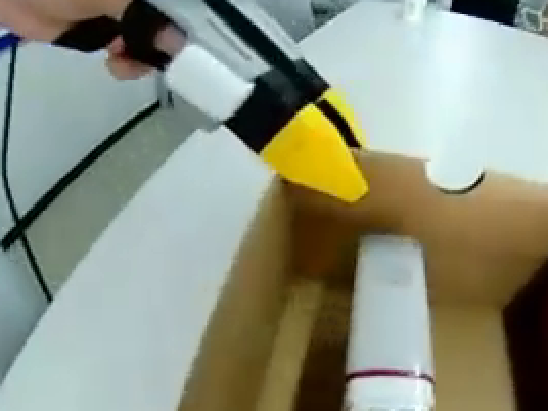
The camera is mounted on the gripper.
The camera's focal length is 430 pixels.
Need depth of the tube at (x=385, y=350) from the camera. Around 12.4 cm.
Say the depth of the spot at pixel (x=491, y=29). Around 107.7 cm.
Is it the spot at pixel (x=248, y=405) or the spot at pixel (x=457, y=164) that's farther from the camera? The spot at pixel (x=457, y=164).
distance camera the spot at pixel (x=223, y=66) Around 15.3 cm.
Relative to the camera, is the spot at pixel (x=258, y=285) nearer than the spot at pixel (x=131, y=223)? Yes.
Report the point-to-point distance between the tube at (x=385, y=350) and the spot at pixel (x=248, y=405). Around 7.5 cm.
